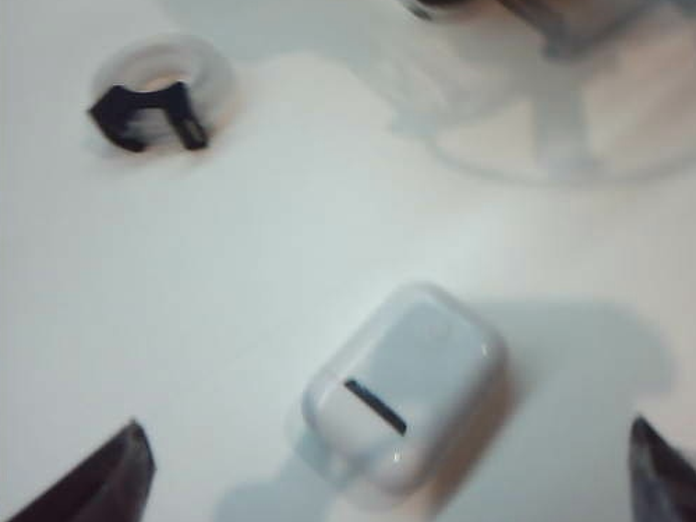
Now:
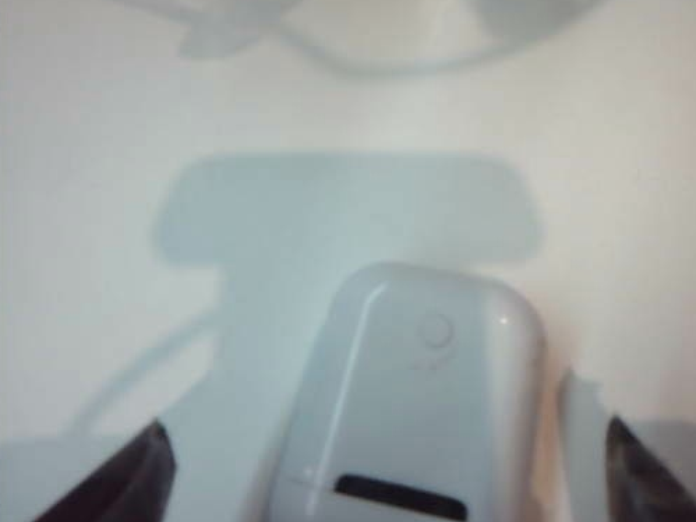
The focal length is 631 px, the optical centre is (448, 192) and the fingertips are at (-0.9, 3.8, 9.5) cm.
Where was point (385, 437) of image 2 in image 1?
[384, 371]
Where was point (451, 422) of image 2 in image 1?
[422, 380]
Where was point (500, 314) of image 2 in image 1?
[481, 340]
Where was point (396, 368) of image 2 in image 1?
[408, 339]
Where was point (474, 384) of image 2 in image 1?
[446, 367]
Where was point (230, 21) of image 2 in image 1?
[422, 121]
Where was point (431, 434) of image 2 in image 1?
[408, 381]
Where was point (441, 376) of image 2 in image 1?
[431, 353]
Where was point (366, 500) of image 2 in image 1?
[357, 397]
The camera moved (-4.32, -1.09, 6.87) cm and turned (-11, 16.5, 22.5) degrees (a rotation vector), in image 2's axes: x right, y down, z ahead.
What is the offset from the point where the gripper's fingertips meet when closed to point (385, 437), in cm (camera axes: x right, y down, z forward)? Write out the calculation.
Same point in image 1: (384, 371)
Lens distortion: small
Without the rotation = (384, 371) rotated by (11, -16.5, -22.5) degrees = (254, 301)
Parallax in y = 301 − 437 = -136 px
Pixels from centre = 301 − 192 = 109 px
Depth = (focal length × move down − pixels from centre × move ahead) ÷ parallax = (631 × (-1.09) − 109 × 6.87) ÷ (-136) = (-687.79 − 748.83) ÷ (-136) = -1436.62 ÷ (-136) = 10.6 cm
Right of the camera = (x − centre x) × depth ÷ focal length = (385 − 448) × 10.6 ÷ 631 = -1.1 cm
Down from the camera = (y − centre y) × depth ÷ focal length = (437 − 192) × 10.6 ÷ 631 = 4.1 cm
Offset = (right, down, depth) − fingertips = (-1.1, 4.1, 10.6) − (-0.9, 3.8, 9.5) = (-0.2, 0.3, 1.1) cm
Would the fingertips close on that exact spot? maybe
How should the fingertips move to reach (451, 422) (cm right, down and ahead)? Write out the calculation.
Same point in image 1: (422, 380)
Lens distortion: small
Without the rotation = (422, 380) rotated by (11, -16.5, -22.5) degrees = (294, 292)
Parallax in x = 294 − 451 = -157 px
Pixels from centre = 294 − 448 = -154 px
Depth = (focal length × move right − pixels from centre × move ahead) ÷ parallax = (631 × (-4.32) − (-154) × 6.87) ÷ (-157) = (-2725.92 − (-1057.98)) ÷ (-157) = -1667.94 ÷ (-157) = 10.6 cm
Right of the camera = (x − centre x) × depth ÷ focal length = (451 − 448) × 10.6 ÷ 631 = 0.1 cm
Down from the camera = (y − centre y) × depth ÷ focal length = (422 − 192) × 10.6 ÷ 631 = 3.9 cm
Offset = (right, down, depth) − fingertips = (0.1, 3.9, 10.6) − (-0.9, 3.8, 9.5) = (1.0, 0.1, 1.1) cm
Would the fingertips close on that exact spot? maybe
